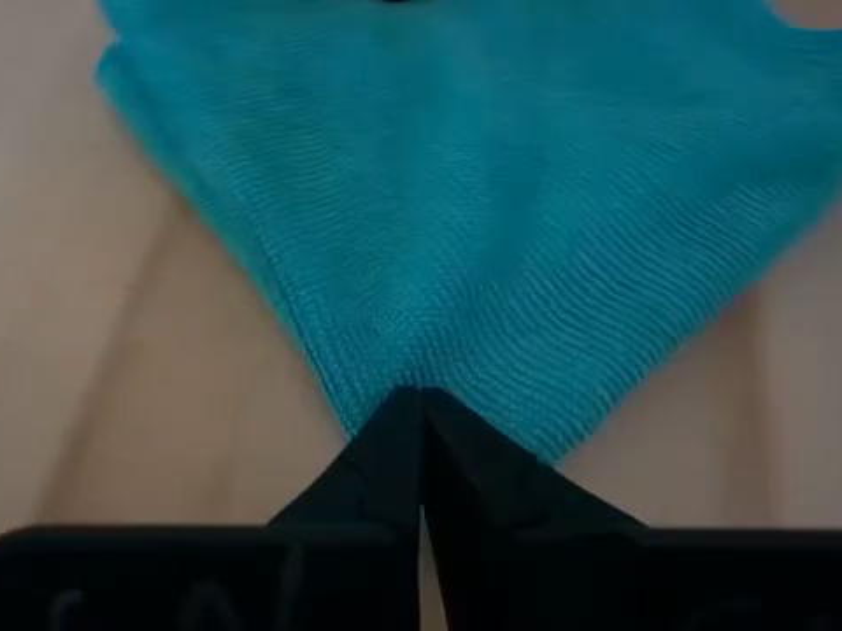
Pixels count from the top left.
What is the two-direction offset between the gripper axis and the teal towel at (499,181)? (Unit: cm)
Right 1.9 centimeters / up 4.1 centimeters

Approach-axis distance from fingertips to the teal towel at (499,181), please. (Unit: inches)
1.6 inches

